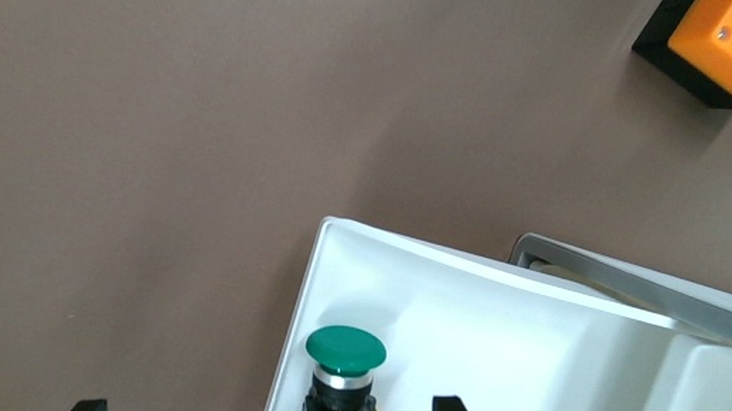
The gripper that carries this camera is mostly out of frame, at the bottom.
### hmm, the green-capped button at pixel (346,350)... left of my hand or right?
right

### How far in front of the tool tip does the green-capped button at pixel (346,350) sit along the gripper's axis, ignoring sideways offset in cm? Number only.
9.0

